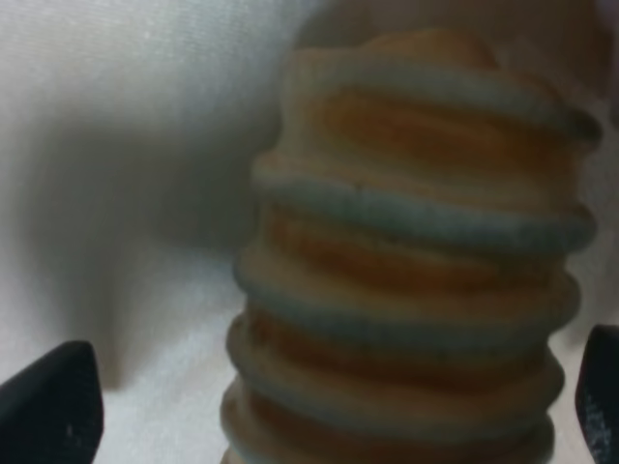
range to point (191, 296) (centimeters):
12.6
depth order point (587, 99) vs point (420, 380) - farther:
point (587, 99)
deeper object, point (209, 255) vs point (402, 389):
point (209, 255)
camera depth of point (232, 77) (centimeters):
11.3
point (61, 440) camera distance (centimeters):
10.0
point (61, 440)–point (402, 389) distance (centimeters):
5.9
